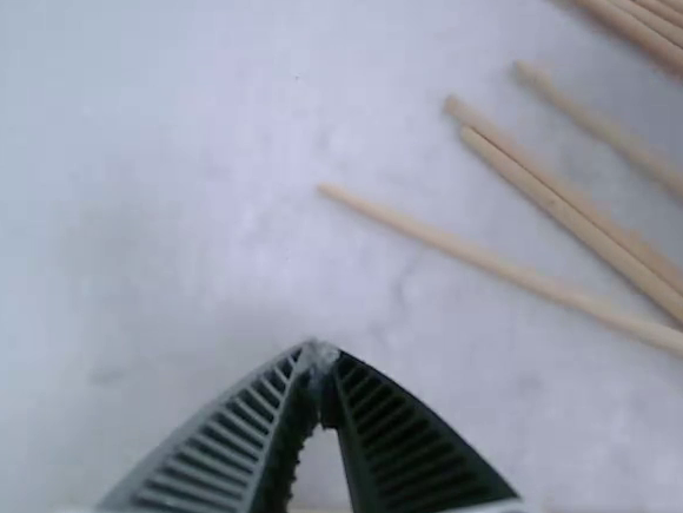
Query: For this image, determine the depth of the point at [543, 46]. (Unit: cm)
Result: about 19.1 cm
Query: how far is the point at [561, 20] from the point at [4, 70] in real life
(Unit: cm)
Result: about 22.7 cm
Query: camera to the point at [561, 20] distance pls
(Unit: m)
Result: about 0.194 m
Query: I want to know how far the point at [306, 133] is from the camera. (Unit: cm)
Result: about 19.2 cm
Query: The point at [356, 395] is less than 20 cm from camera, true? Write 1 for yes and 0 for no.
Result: 1
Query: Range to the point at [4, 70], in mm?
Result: about 229 mm
